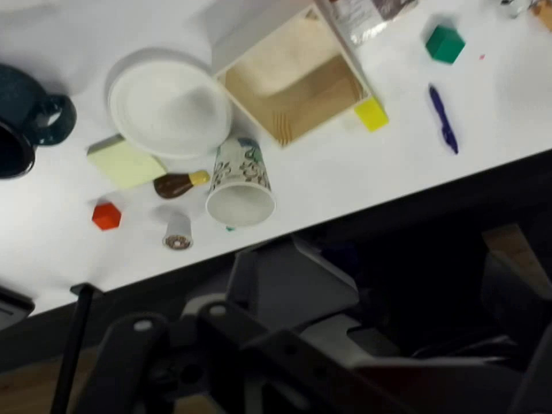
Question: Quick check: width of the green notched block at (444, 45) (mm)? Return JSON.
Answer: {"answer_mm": 39}

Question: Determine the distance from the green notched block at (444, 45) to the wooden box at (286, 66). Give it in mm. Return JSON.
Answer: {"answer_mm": 184}

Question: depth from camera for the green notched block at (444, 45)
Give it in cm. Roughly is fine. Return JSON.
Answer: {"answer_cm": 48}

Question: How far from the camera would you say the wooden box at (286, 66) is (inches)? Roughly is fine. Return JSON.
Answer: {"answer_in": 20}

